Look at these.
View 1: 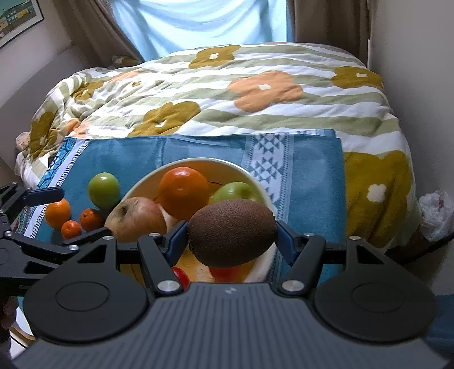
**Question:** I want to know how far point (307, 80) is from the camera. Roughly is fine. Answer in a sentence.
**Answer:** The camera is separated from point (307, 80) by 751 mm.

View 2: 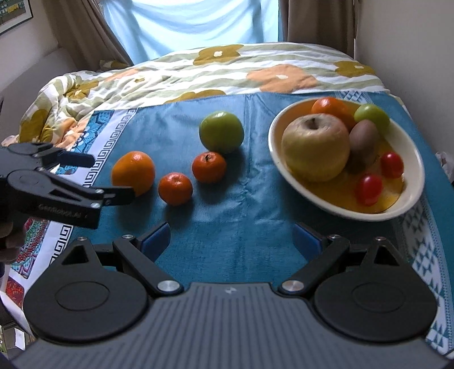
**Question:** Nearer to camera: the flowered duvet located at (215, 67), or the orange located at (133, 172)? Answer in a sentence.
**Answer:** Of the flowered duvet located at (215, 67) and the orange located at (133, 172), the shallower in depth is the orange.

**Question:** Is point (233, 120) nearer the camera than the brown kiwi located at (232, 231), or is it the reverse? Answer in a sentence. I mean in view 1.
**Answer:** When point (233, 120) and the brown kiwi located at (232, 231) are compared by distance to the camera, the closer is the brown kiwi located at (232, 231).

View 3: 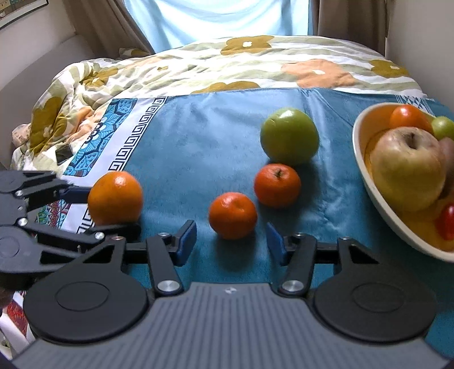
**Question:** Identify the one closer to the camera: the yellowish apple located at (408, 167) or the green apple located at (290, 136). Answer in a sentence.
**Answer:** In the depth comparison of the yellowish apple located at (408, 167) and the green apple located at (290, 136), the closer one is the yellowish apple.

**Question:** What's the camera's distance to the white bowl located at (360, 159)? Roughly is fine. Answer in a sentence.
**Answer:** The image puts the white bowl located at (360, 159) at a depth of 154 mm.

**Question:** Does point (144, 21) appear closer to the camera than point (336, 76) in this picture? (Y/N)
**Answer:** N.

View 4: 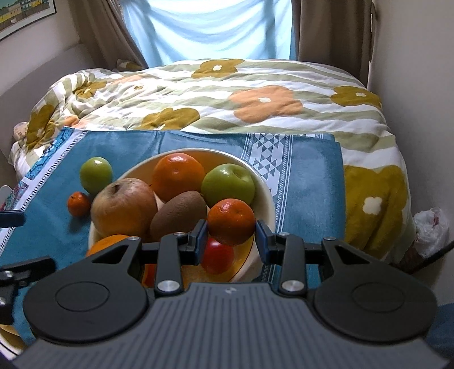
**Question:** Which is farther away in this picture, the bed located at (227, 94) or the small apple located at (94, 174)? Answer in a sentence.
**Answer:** Checking the bed located at (227, 94) against the small apple located at (94, 174), the farther from the camera turns out to be the bed.

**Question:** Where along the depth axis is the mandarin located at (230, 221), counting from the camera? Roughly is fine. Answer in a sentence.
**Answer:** Seen from the camera, the mandarin located at (230, 221) lies at a depth of 131 mm.

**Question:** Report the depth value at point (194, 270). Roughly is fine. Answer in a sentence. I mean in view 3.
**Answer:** Measured from the camera, point (194, 270) is 156 mm away.

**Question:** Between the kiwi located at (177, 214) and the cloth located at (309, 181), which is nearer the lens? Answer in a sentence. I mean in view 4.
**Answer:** Measured from the camera, the closer of the cloth located at (309, 181) and the kiwi located at (177, 214) is the kiwi.

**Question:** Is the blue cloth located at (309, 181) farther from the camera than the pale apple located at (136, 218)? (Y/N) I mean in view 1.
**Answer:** Y.

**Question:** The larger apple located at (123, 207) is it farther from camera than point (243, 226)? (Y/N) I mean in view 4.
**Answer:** Y.

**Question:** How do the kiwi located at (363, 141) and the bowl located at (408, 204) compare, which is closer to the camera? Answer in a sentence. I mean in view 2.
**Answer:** When the kiwi located at (363, 141) and the bowl located at (408, 204) are compared by distance to the camera, the closer is the bowl.

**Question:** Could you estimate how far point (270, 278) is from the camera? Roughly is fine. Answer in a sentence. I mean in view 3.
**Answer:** The range from the camera to point (270, 278) is 142 mm.

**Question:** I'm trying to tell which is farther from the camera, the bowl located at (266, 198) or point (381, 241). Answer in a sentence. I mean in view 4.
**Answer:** Looking at the bowl located at (266, 198) and point (381, 241), the one further back is point (381, 241).

